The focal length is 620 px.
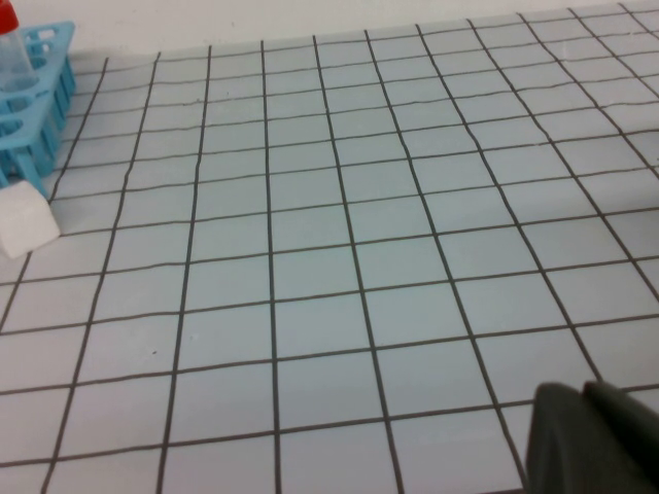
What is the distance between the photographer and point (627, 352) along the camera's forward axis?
284 mm

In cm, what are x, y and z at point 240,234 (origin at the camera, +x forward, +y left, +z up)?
(35.8, 4.7, 1.2)

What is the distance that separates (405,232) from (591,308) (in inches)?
4.09

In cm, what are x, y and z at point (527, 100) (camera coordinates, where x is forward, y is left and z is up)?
(44.8, -14.8, 11.1)

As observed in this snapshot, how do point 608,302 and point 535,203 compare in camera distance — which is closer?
point 608,302

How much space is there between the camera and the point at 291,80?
19.23 inches

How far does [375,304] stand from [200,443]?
0.11 metres

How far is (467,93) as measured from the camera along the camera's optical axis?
461 millimetres

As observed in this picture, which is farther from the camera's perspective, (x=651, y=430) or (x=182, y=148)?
(x=182, y=148)

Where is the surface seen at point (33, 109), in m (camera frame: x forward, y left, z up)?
(0.383, 0.176, 0.089)

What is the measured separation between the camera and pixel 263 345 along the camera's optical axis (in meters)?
0.30

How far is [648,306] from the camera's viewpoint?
303mm

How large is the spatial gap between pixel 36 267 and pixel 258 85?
0.23 m

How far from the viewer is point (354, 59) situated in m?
0.51

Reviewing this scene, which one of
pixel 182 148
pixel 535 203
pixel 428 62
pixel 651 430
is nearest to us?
pixel 651 430

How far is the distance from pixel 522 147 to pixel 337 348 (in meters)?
0.20

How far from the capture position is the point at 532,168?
390 mm

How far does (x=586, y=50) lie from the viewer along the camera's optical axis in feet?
1.63

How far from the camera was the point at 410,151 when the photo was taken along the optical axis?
410 mm

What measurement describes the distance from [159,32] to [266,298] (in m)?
0.32

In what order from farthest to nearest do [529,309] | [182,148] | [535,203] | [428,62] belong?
[428,62], [182,148], [535,203], [529,309]

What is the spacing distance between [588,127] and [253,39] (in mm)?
284

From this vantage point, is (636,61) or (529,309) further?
(636,61)
